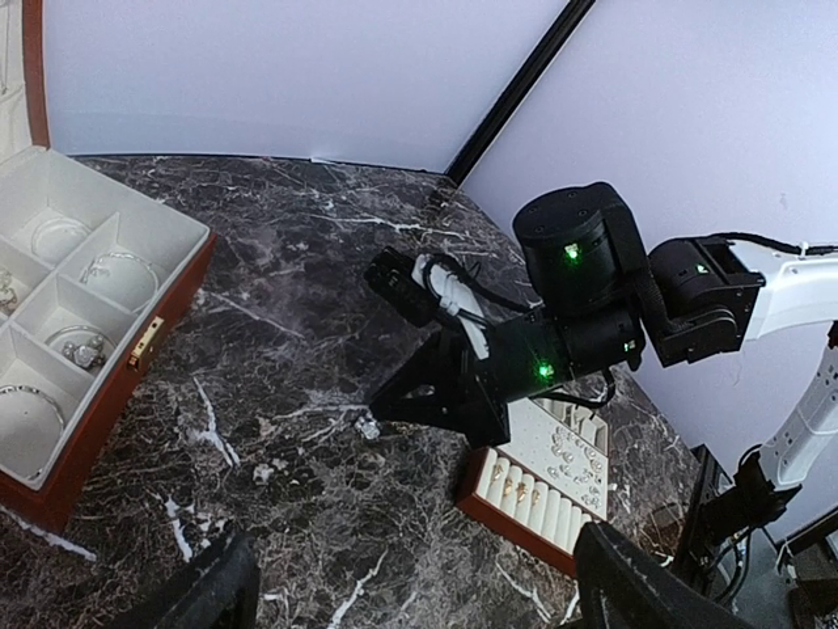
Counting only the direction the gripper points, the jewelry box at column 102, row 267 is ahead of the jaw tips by 22.0 cm.
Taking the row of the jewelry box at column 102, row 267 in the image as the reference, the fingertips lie below it.
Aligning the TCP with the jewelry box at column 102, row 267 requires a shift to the left.
